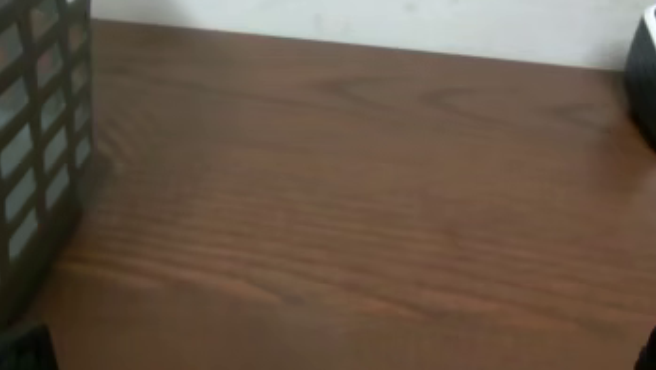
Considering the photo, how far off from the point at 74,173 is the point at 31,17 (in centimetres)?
10.1

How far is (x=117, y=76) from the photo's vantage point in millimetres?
502

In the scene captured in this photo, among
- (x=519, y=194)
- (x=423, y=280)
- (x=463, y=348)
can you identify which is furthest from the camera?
(x=519, y=194)

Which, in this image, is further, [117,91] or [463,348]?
[117,91]

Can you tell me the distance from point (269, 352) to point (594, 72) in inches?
17.34

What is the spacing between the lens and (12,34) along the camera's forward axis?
0.23 metres

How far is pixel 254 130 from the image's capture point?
1.475 ft

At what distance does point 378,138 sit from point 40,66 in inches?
9.73

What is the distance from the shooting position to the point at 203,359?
0.944 feet

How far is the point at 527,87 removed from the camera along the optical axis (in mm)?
539

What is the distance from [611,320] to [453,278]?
0.09 meters

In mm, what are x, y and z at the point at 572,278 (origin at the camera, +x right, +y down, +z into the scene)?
(139, 53, 347)

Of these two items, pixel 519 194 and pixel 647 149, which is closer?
pixel 519 194

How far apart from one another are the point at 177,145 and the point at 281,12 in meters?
0.21

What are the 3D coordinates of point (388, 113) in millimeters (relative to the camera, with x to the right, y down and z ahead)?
(48, -57, 484)

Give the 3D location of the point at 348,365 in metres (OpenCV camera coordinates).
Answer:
(0.010, 0.084, 0.292)

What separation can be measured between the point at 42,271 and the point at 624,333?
0.30m

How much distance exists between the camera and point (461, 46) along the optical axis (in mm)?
579

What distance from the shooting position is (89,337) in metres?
0.29

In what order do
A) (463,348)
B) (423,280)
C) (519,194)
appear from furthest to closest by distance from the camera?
1. (519,194)
2. (423,280)
3. (463,348)

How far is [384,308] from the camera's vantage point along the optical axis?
0.32 meters

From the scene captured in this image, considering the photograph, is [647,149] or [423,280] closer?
[423,280]

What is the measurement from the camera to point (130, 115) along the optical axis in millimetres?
454
